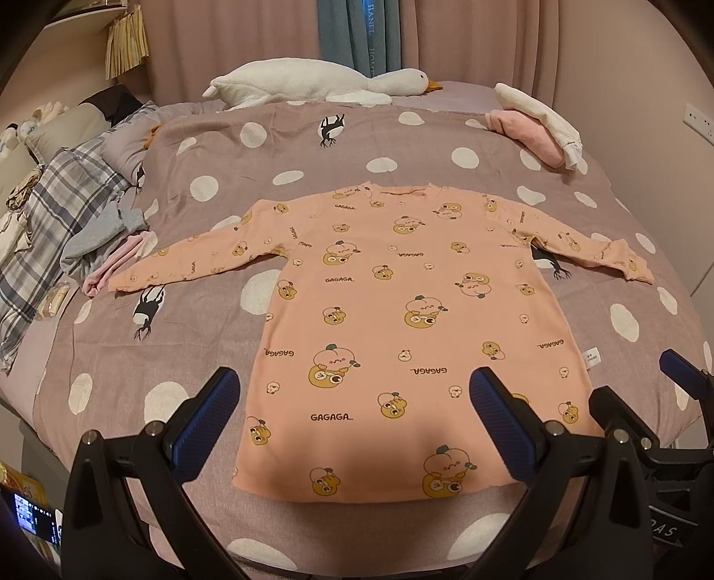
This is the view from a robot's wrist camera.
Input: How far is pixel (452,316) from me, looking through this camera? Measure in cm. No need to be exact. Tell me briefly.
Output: The camera is separated from pixel (452,316) by 28 cm.
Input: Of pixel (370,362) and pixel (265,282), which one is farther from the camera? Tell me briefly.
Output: In this photo, of pixel (265,282) and pixel (370,362), the more distant one is pixel (265,282).
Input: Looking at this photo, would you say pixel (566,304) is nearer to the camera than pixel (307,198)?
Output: yes
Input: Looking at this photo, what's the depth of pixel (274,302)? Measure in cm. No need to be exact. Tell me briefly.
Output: Seen from the camera, pixel (274,302) lies at a depth of 30 cm.
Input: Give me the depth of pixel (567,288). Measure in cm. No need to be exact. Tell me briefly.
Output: The z-distance from the camera to pixel (567,288) is 30 cm.
